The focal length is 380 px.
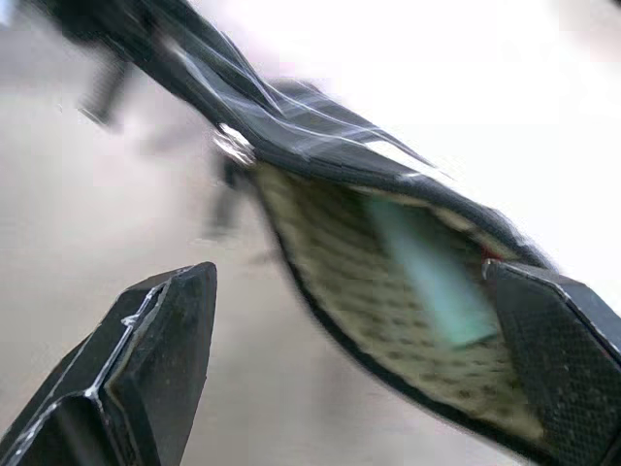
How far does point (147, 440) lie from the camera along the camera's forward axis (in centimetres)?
6.2

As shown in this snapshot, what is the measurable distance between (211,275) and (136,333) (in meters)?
0.035

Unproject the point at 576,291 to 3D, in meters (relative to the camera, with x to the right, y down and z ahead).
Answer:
(0.050, 0.011, 0.071)

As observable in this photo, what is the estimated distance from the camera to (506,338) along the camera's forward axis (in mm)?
88

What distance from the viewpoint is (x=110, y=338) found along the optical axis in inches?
2.45

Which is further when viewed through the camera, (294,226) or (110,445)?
(294,226)

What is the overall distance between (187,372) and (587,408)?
0.073 meters

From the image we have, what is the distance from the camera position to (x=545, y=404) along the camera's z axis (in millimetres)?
74

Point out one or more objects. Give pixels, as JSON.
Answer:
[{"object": "highlighter", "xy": [431, 274]}]

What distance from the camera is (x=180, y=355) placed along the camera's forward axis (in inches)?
2.93

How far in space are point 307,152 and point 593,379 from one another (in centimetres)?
8.1

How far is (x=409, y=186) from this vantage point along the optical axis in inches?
3.86

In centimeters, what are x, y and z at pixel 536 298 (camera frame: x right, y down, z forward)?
(4.7, 1.3, 7.7)

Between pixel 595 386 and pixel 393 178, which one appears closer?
pixel 595 386

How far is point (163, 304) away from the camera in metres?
0.071

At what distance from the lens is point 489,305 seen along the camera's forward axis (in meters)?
0.106
